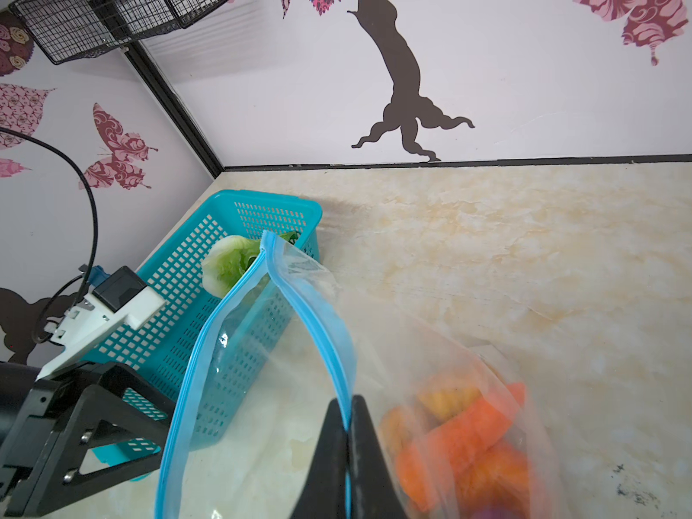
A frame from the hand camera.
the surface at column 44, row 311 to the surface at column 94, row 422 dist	571 mm
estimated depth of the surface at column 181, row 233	505 mm
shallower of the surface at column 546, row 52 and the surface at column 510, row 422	the surface at column 510, row 422
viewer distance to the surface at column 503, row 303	364 mm
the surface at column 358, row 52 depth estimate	506 mm
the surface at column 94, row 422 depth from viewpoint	200 mm
